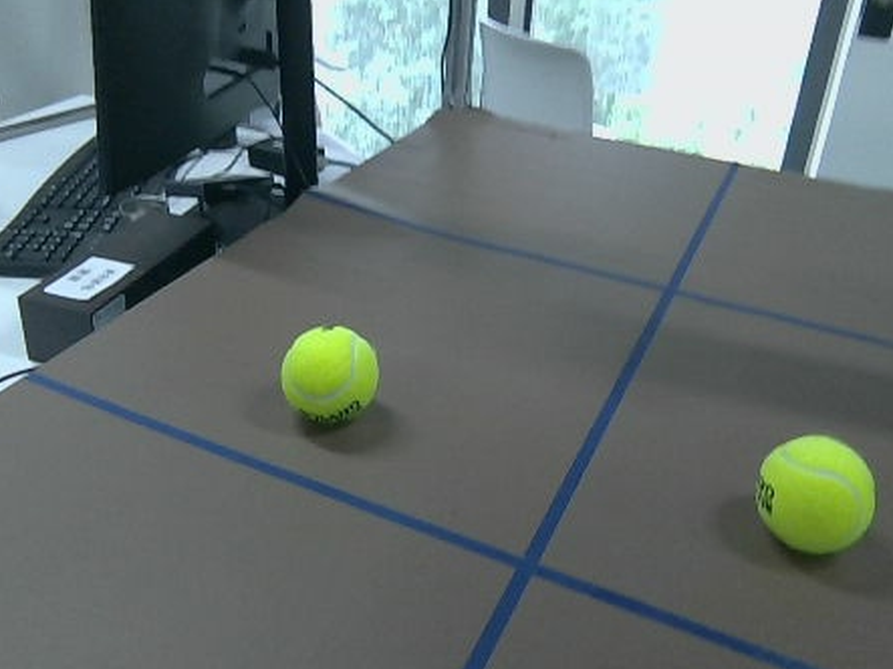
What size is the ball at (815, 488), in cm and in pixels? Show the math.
Real size ≈ 7.6 cm
Edge pixels: (815, 436), (815, 553)
Size in the image = 553 - 436 = 117 px
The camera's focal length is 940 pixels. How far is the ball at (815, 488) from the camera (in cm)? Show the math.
Distance from the camera = focal length · real size / size in the image = 940 · 7.6 / 117 = 61.1 cm
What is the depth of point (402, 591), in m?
0.564
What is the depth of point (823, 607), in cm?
58.1
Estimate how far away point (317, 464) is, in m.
0.670
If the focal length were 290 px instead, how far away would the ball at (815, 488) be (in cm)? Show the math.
Distance from the camera = focal length · real size / size in the image = 290 · 7.6 / 117 = 18.8 cm
